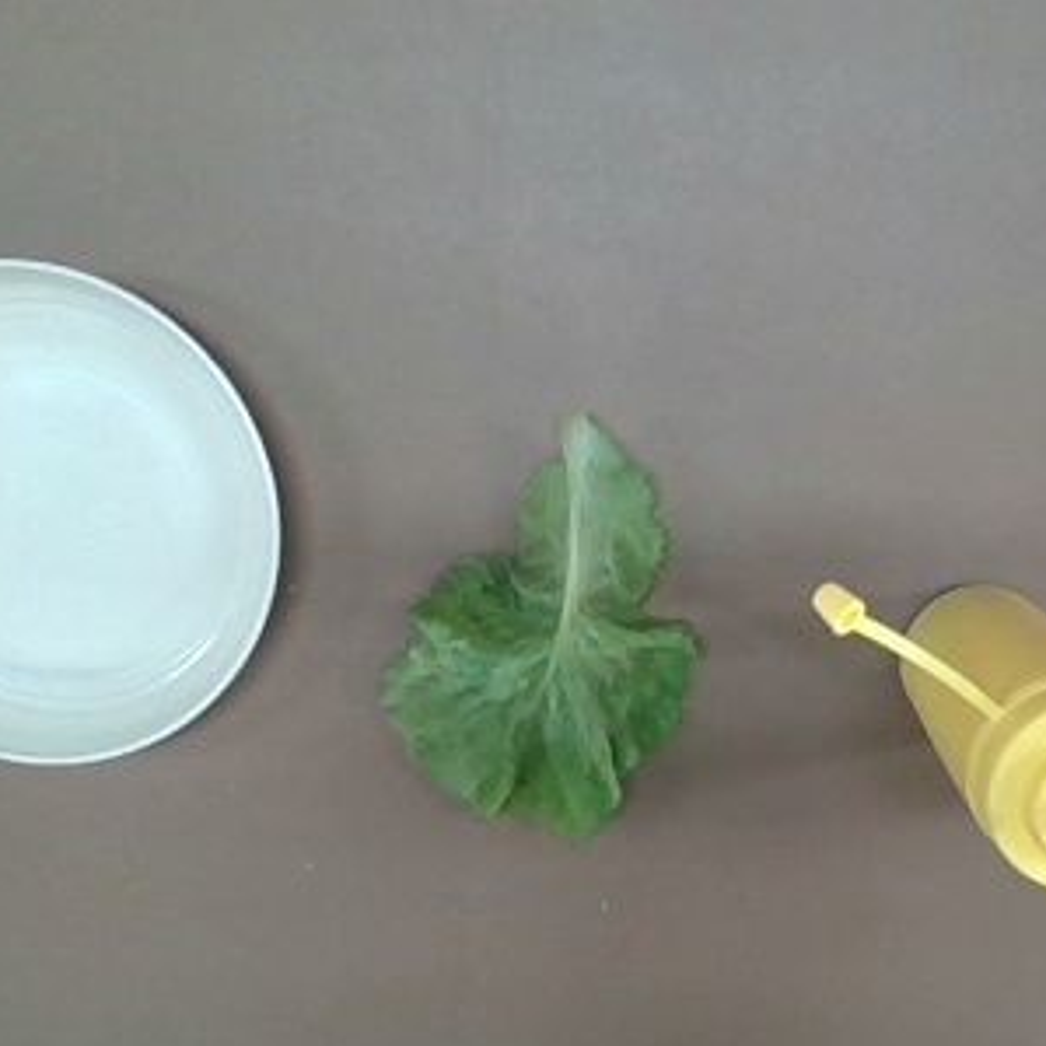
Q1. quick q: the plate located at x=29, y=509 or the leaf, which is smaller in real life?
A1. the leaf

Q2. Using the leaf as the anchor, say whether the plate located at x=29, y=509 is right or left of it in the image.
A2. left

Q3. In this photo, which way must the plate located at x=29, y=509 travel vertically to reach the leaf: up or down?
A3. down

